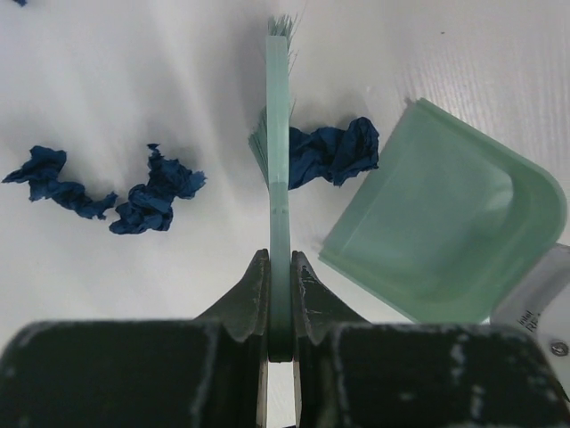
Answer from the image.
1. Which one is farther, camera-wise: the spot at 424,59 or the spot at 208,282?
The spot at 208,282
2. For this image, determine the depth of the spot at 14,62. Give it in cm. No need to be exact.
26 cm
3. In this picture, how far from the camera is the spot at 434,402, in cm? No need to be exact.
3 cm
